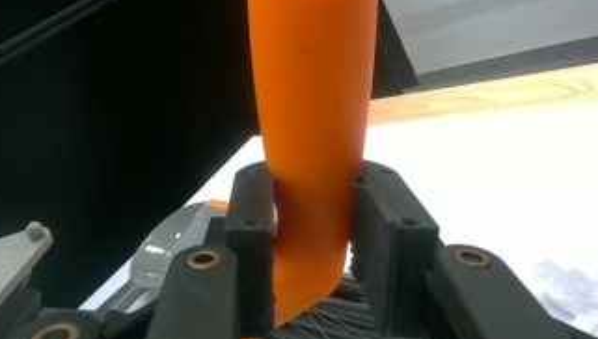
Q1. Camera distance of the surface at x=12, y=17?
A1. It's roughly 858 mm from the lens.

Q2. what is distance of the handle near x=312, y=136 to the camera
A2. Estimated at 89 mm.

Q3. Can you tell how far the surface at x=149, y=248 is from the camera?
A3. I'd estimate 485 mm.

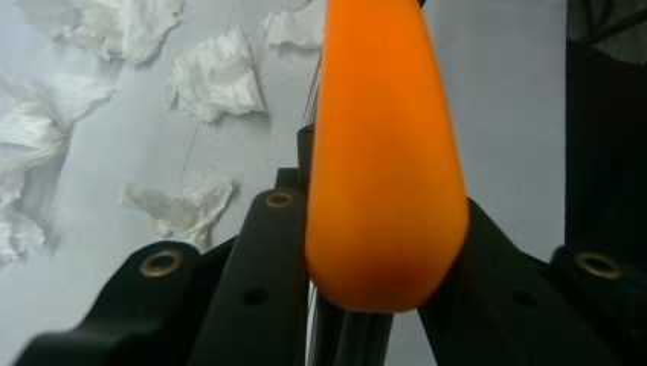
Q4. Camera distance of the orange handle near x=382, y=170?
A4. It's roughly 67 mm from the lens.

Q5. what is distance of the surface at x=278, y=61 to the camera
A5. Estimated at 195 mm.

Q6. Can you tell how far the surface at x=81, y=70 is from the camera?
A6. I'd estimate 203 mm.

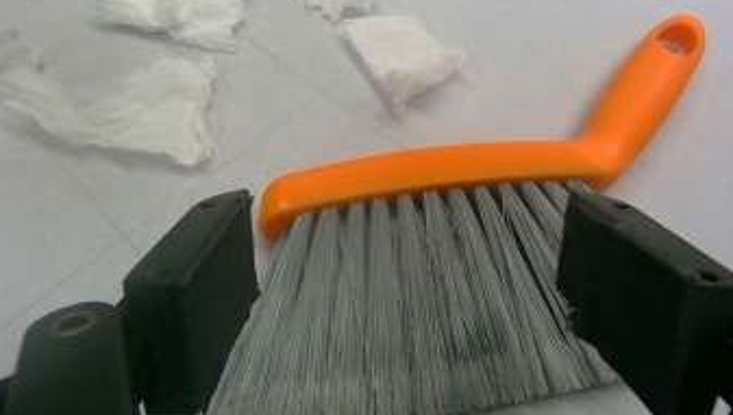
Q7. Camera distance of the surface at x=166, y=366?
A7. It's roughly 69 mm from the lens.

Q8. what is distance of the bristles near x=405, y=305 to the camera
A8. Estimated at 132 mm.

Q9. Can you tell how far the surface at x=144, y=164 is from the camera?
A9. I'd estimate 167 mm.

